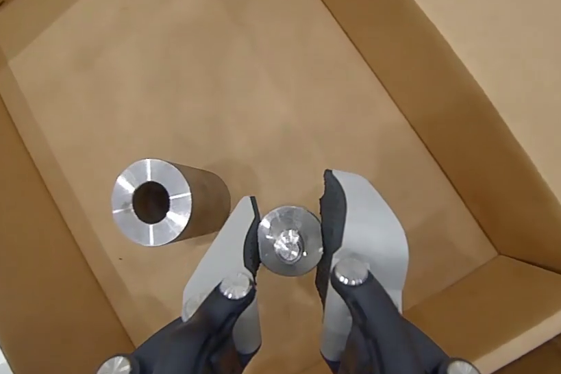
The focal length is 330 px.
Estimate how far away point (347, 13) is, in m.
0.156
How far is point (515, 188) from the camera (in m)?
0.114
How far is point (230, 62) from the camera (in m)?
0.187
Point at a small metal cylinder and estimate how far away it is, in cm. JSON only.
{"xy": [162, 203], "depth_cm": 15.1}
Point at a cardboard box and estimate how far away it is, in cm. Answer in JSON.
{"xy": [488, 35], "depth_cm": 10.7}
